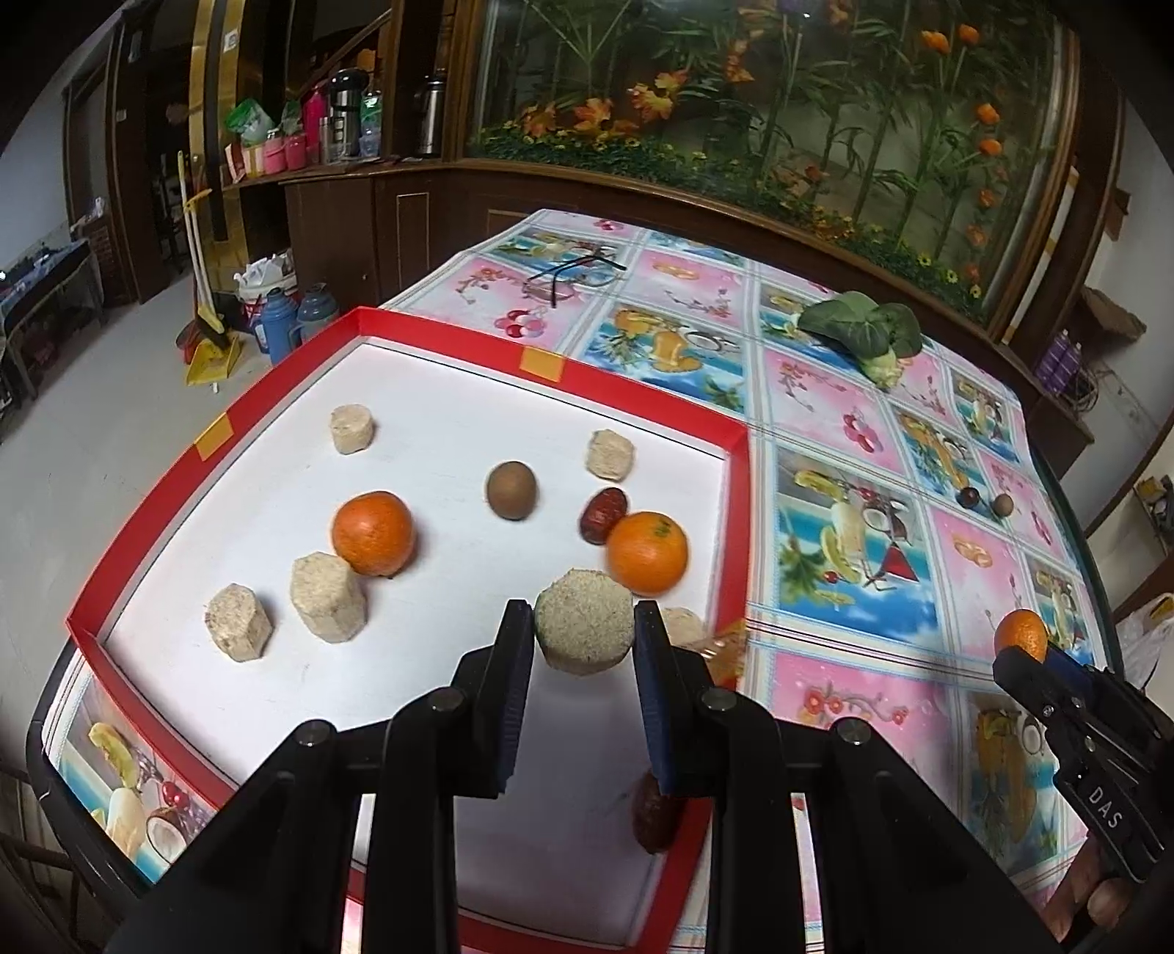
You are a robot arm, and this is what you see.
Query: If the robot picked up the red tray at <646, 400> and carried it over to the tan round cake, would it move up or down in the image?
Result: down
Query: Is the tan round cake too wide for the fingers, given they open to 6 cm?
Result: no
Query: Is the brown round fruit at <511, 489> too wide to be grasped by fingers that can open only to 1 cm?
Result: yes
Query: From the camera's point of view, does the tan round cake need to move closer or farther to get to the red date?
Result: farther
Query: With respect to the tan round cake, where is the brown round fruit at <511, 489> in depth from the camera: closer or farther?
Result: farther
